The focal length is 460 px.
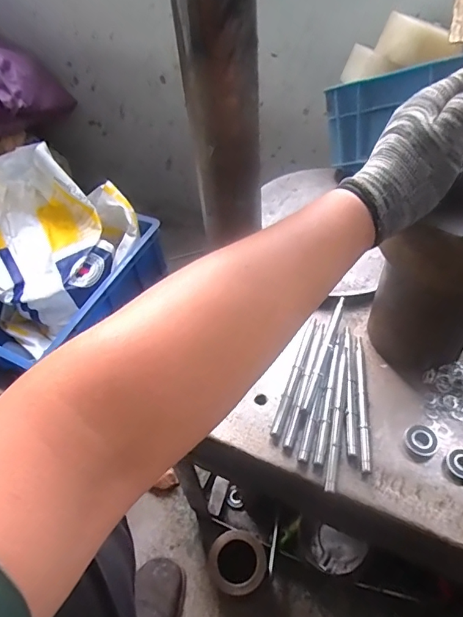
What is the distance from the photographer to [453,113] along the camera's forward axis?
0.32 metres

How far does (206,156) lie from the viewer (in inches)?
16.46

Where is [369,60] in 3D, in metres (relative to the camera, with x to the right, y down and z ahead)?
(0.225, -0.405, 0.752)

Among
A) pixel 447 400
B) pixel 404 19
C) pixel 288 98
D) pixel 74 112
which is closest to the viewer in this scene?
pixel 447 400

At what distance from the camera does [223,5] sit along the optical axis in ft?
1.05

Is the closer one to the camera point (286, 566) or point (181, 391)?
point (181, 391)

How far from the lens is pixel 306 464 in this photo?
0.48 m

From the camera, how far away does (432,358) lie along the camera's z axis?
1.715 ft

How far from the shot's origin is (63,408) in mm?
214

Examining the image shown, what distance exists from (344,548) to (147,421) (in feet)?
2.25

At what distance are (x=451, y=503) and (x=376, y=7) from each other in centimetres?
80.2

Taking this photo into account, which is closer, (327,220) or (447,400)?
(327,220)

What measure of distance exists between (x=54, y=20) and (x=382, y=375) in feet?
3.56

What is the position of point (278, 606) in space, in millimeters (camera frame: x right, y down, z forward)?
(80, 502, 774)

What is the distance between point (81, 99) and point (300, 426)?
1070 millimetres

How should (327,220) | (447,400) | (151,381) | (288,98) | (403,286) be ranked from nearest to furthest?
(151,381) < (327,220) < (403,286) < (447,400) < (288,98)

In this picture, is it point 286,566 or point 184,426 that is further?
point 286,566

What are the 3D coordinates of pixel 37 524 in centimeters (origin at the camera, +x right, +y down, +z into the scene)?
(-8.2, 9.1, 19.5)

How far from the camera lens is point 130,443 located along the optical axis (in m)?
0.23

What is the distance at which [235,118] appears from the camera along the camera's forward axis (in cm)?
39.1

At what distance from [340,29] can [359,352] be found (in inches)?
25.81

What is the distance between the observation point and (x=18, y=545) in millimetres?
187

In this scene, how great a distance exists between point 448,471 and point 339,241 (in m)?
0.30
